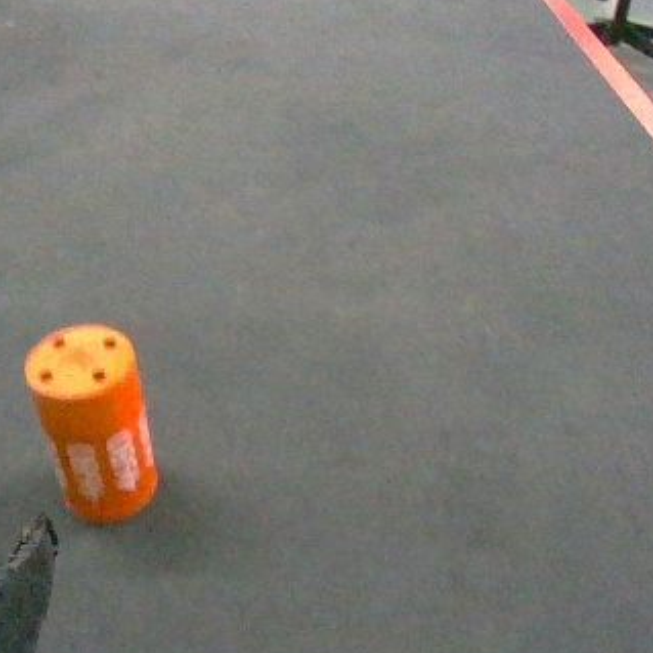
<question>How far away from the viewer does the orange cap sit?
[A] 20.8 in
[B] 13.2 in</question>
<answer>[B] 13.2 in</answer>
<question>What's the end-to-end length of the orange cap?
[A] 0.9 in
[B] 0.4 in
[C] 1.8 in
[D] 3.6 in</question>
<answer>[D] 3.6 in</answer>
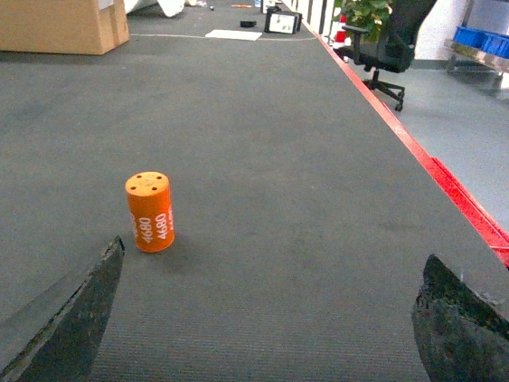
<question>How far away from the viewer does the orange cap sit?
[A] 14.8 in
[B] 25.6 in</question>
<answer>[A] 14.8 in</answer>
